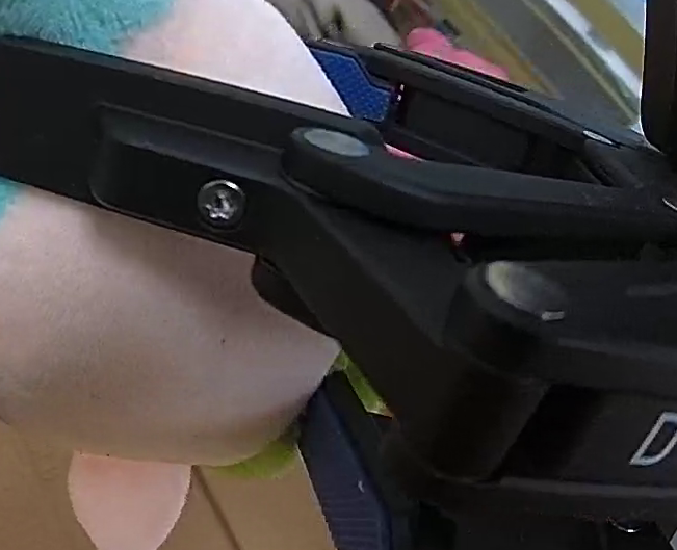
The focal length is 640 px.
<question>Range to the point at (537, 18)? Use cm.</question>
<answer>approximately 83.7 cm</answer>
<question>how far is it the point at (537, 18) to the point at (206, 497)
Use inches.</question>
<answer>approximately 30.6 in</answer>
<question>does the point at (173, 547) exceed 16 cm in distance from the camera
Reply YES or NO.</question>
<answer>YES</answer>
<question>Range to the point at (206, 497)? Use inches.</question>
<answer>approximately 13.4 in</answer>
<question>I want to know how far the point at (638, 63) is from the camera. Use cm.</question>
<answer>approximately 78.0 cm</answer>
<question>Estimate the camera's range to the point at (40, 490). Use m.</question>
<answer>approximately 0.275 m</answer>
